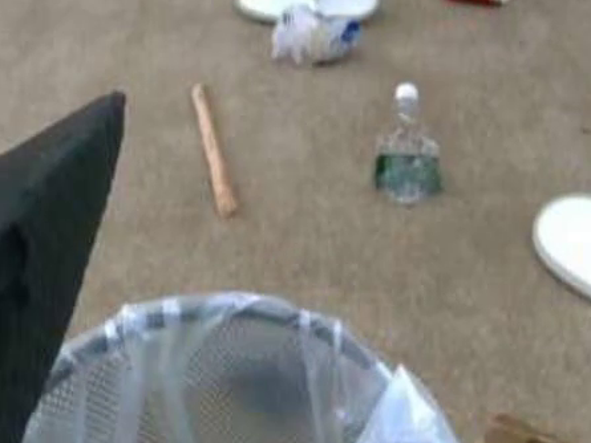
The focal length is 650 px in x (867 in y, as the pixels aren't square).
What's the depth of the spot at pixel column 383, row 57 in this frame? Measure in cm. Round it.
roughly 106 centimetres
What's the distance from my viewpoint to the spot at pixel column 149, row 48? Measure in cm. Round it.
roughly 112 centimetres
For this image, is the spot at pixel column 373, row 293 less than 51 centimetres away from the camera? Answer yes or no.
no
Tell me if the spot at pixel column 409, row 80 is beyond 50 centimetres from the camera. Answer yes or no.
yes
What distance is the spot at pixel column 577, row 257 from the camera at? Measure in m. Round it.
roughly 0.71 metres
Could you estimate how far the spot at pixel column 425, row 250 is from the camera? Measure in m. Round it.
roughly 0.77 metres
